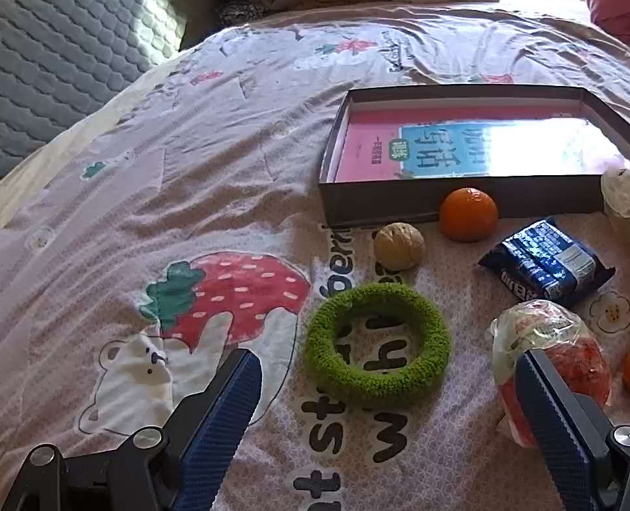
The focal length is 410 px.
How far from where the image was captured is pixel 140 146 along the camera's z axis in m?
0.485

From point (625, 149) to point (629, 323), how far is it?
0.228m

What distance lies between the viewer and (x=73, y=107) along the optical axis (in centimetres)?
69.0

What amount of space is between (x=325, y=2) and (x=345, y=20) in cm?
43.9

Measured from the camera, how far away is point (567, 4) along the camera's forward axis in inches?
39.75

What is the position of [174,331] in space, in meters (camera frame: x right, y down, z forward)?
(-0.094, 0.049, 0.253)

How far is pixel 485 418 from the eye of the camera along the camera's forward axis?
6.78 inches

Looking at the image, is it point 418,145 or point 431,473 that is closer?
point 431,473

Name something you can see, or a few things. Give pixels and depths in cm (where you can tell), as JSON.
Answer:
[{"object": "wrapped egg", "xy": [581, 366], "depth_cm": 13.3}, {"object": "bed", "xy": [462, 487], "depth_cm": 15.2}, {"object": "green ring", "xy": [376, 346]}, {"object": "shallow box", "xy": [382, 201], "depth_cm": 29.2}]

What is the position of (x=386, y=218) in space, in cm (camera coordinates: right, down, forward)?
(5.3, -2.8, 30.0)

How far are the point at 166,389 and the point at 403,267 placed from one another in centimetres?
16.5

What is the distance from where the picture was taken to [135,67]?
88.0 centimetres

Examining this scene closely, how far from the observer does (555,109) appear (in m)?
0.404

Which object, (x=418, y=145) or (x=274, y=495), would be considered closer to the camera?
(x=274, y=495)

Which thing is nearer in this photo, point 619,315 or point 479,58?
point 619,315

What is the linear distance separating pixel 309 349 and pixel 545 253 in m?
0.146

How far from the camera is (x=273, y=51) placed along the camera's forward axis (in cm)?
73.0

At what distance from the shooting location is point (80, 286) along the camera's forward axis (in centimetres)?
29.0
